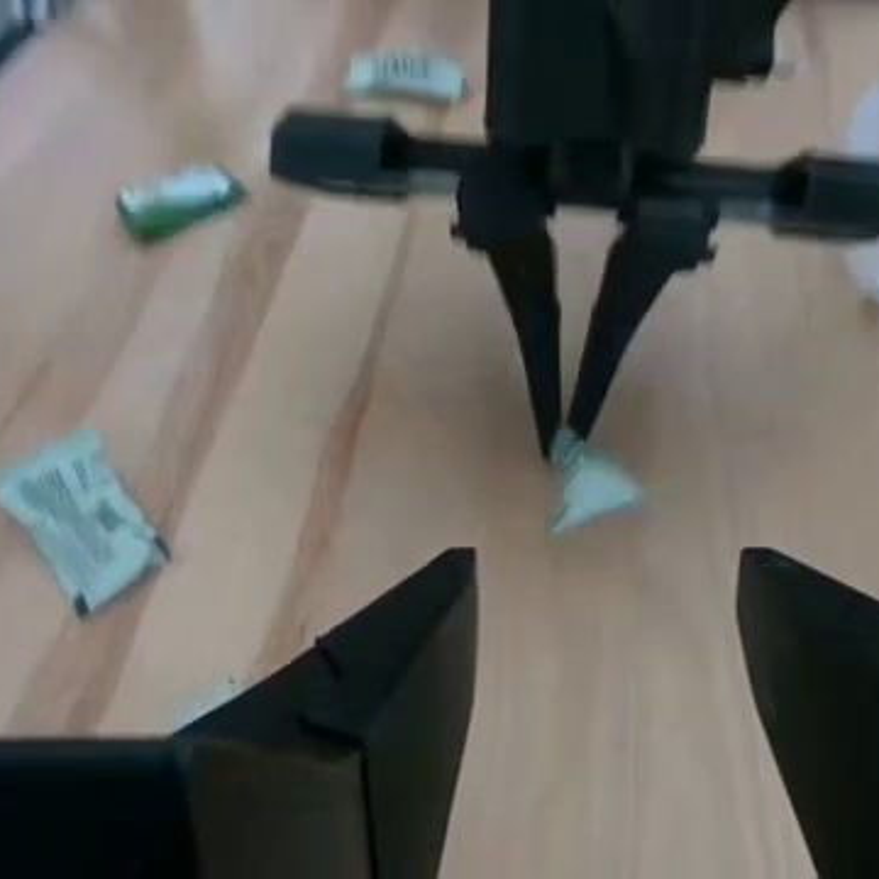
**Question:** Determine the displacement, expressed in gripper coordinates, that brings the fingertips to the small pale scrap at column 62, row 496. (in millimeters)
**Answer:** 153 millimeters to the left, 44 millimeters down, 123 millimeters forward

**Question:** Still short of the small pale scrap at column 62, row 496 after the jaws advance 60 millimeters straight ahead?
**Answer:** yes

